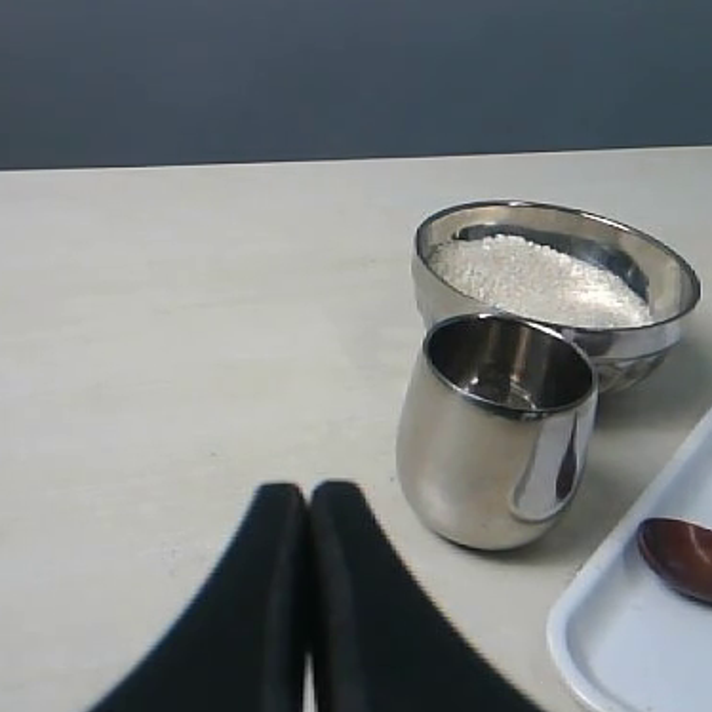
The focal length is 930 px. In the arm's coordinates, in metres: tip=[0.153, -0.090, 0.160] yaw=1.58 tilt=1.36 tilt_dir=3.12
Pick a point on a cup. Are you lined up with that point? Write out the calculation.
Cup: at (497, 431)
Going straight down, the gripper lands: below the image
Gap right in the image ~ 0.072 m
Gap up in the image ~ 0.138 m
Image right, in the arm's axes = (cos(yaw), sin(yaw)) = (cos(1.58), sin(1.58)) = (-0.009, 1.000)
Image up, in the arm's axes = (-sin(yaw), cos(yaw)) = (-1.000, -0.009)
Move = gap right * image right + gap up * image up = 0.072 * (-0.009, 1.000) + 0.138 * (-1.000, -0.009) = (-0.139, 0.071) m
Target = tip + move = (0.153, -0.090) + (-0.139, 0.071) = (0.014, -0.019) m
Distance to move = sqrt((-0.139)**2 + 0.071**2) = 0.156 m
Lined up (within 0.02 m)? 0.156 >= 0.02, so no
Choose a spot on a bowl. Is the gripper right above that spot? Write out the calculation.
Bowl: at (556, 288)
Going straight down, the gripper lands: below the image
Gap right in the image ~ 0.130 m
Gap up in the image ~ 0.272 m
Image right, in the arm's axes = (cos(yaw), sin(yaw)) = (cos(1.58), sin(1.58)) = (-0.009, 1.000)
Image up, in the arm's axes = (-sin(yaw), cos(yaw)) = (-1.000, -0.009)
Move = gap right * image right + gap up * image up = 0.130 * (-0.009, 1.000) + 0.272 * (-1.000, -0.009) = (-0.273, 0.128) m
Target = tip + move = (0.153, -0.090) + (-0.273, 0.128) = (-0.120, 0.038) m
Distance to move = sqrt((-0.273)**2 + 0.128**2) = 0.302 m
Lined up (within 0.02 m)? 0.302 >= 0.02, so no
